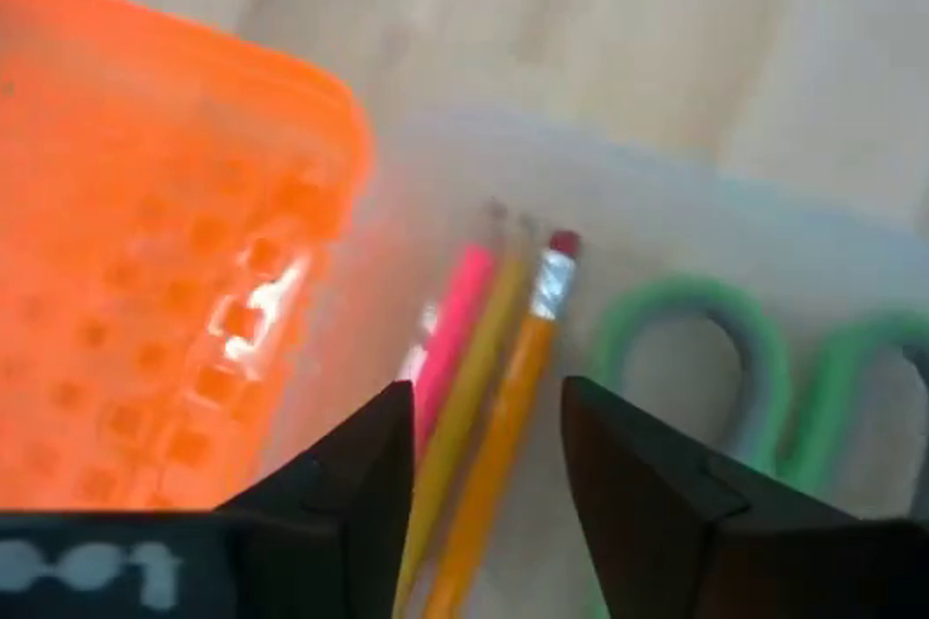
### Give the distance from the end effector fingertips to the green-handled scissors at pixel (769, 376).
60 millimetres in a straight line.

### Forward distance along the tool axis, fingertips to the pink pen at pixel (452, 344)?
About 23 millimetres.

### Tell me if the tool tip is pointed at the pink pen at pixel (452, 344) with no more than 19 millimetres of miss. Reply YES or NO.
YES

